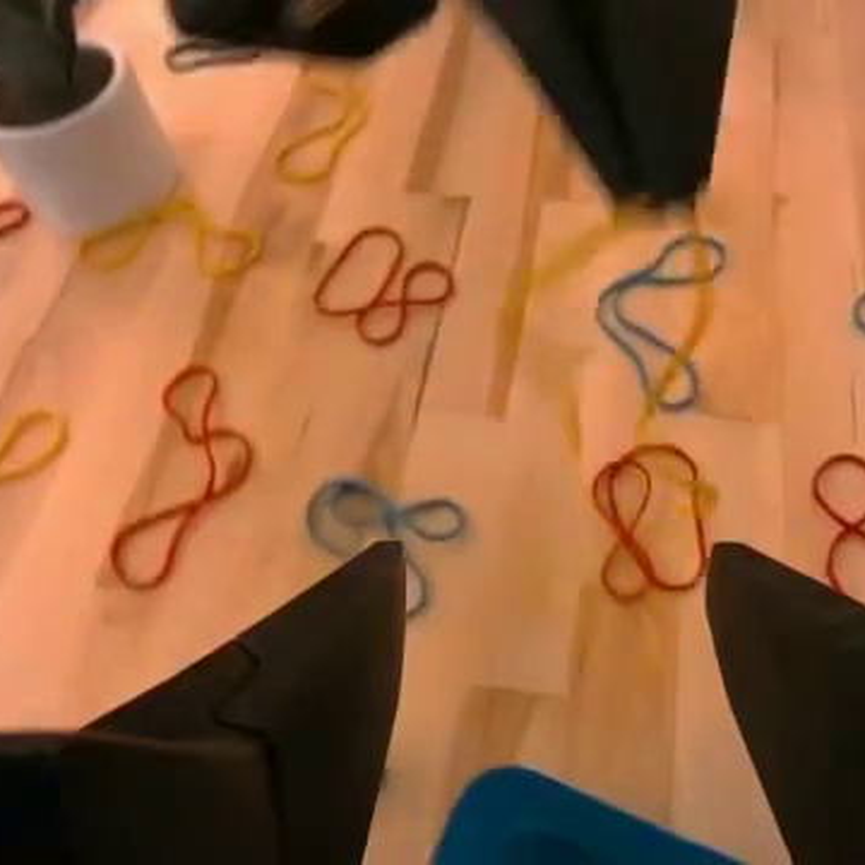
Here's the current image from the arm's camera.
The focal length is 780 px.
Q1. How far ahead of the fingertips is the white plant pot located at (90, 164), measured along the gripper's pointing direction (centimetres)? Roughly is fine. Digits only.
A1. 37

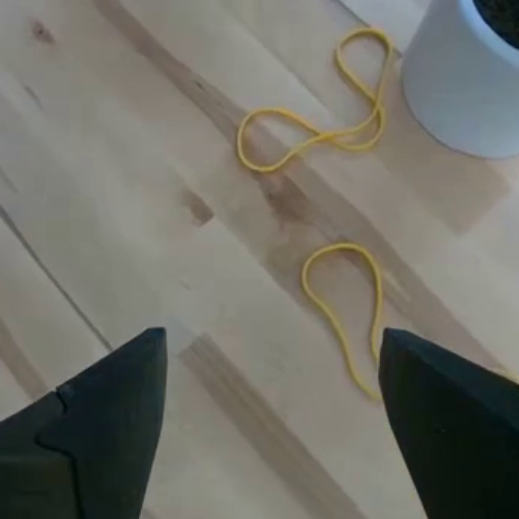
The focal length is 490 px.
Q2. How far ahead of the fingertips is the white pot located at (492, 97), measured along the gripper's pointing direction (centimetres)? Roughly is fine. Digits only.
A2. 14

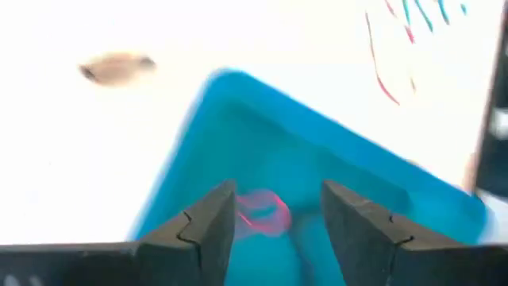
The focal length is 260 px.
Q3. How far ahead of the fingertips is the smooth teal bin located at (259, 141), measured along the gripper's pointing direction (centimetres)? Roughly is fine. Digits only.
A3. 12

